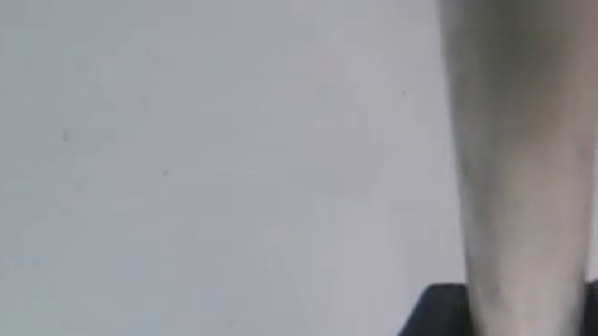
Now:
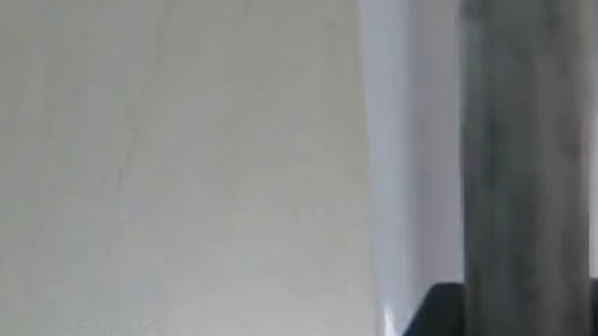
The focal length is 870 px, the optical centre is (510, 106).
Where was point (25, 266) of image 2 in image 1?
out of view
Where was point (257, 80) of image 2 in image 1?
out of view
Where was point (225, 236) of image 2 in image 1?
out of view
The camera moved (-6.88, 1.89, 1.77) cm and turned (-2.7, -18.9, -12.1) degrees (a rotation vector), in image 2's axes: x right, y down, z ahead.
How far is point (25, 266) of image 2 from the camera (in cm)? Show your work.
Match in image 1: out of view, so can't triangulate
Estimated depth ≈ 15.6 cm
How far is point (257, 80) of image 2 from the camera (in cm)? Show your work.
Match in image 1: out of view, so can't triangulate
Estimated depth ≈ 13.9 cm
